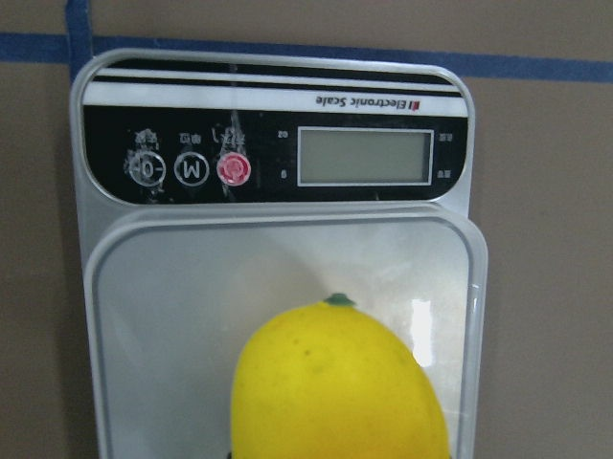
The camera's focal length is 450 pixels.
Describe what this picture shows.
A yellow, rounded object with a small green tip sits on the tray of an electronic scale, which rests on a brownish surface marked with blue lines.
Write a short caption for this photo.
A yellow object with a green tip on an electronic scale.
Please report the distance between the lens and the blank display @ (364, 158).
The photo places the blank display @ (364, 158) at a depth of 17.8 centimeters.
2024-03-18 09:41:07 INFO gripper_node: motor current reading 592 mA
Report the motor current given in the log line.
The motor current is 592 mA.
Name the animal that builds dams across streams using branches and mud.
The beaver
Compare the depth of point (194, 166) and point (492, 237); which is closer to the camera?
Weighing point (194, 166) against point (492, 237) for camera distance, the nearer is point (194, 166).
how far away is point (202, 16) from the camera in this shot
Point (202, 16) lies at roughly 16.7 centimeters from the camera.
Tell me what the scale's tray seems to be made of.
It seems to be made of translucent plastic.
